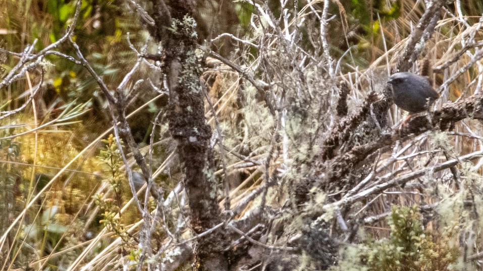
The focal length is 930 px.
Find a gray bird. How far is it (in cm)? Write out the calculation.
Position in the image: (412, 91)
Endpoints: (388, 78), (431, 103)
Span in pixels = √((431 - 388)² + (103 - 78)²) = 50 px
Physical span ≈ 9.1 cm
Depth = focal length × physical span / span in pixels = 930 × 9.1 / 50 = 169.3 cm
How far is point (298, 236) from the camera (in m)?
1.82
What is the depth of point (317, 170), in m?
1.82
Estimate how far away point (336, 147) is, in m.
1.86
